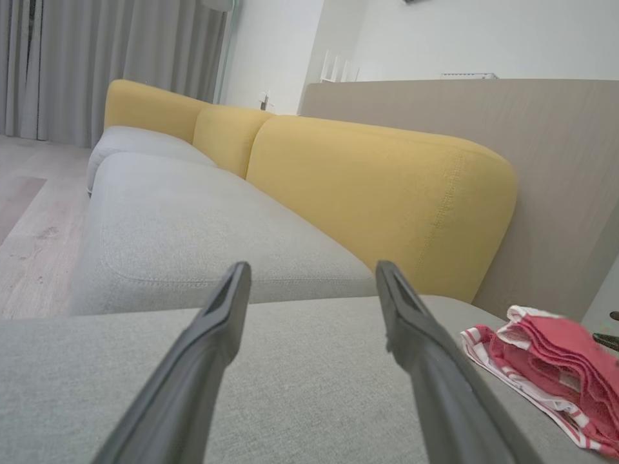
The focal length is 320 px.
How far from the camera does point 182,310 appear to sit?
35.0 cm

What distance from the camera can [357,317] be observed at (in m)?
0.399

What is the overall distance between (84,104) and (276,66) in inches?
76.07

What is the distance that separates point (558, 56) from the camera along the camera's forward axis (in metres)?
1.001

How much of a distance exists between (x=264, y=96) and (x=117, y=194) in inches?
68.24

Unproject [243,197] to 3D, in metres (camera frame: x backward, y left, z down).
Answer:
(-0.945, 0.196, -0.102)

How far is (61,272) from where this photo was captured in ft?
3.102

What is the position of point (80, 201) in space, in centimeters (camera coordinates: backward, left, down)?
(-154.7, 113.5, -15.2)

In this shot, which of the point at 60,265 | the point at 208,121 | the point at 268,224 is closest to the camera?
the point at 268,224

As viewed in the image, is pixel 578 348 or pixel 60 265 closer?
pixel 578 348

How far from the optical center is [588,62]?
36.65 inches

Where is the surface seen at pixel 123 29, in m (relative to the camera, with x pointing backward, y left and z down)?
(-2.776, 1.635, -1.787)

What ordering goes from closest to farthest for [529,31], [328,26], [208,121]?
[529,31] < [328,26] < [208,121]

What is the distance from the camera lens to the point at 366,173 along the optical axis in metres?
0.850

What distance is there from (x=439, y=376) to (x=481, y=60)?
1492 millimetres

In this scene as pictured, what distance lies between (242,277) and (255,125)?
159.1cm

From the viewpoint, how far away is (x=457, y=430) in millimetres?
55

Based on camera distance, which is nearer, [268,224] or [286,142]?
[268,224]

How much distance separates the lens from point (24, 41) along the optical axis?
2.461m

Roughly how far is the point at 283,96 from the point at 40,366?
2006 millimetres

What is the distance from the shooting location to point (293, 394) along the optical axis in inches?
9.20

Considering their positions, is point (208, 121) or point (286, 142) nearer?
point (286, 142)

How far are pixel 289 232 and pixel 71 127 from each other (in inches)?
121.85
